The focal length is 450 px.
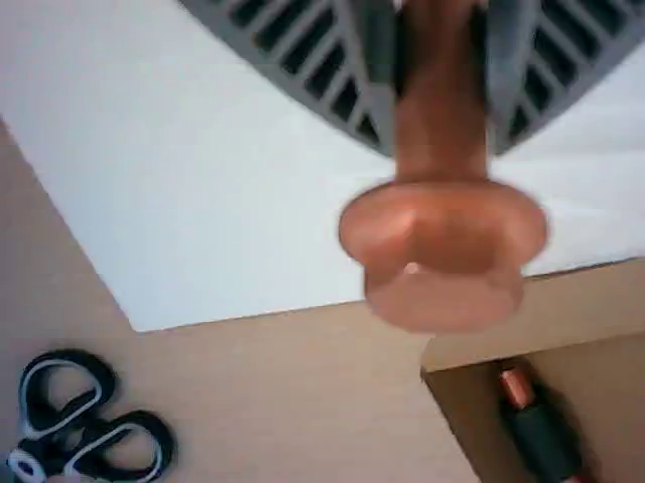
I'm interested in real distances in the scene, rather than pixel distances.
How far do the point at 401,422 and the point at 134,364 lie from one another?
0.168 meters

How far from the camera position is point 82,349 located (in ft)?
0.843

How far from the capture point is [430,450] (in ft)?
0.952

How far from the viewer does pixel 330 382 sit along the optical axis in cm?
29.3

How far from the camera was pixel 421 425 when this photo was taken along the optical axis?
29.7cm

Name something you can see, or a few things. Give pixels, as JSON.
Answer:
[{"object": "copper held bolt", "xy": [440, 253]}]

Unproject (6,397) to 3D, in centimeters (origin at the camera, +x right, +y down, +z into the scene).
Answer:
(-16.2, 8.0, 23.3)

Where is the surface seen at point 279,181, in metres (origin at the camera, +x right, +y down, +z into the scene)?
(-0.023, -0.033, 0.251)

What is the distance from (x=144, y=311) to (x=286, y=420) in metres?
0.109

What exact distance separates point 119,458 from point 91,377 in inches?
1.79

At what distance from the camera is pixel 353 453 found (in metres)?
0.273

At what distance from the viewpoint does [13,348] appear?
0.246 meters

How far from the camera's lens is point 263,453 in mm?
258

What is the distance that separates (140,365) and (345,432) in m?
0.128

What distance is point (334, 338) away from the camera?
0.311 m
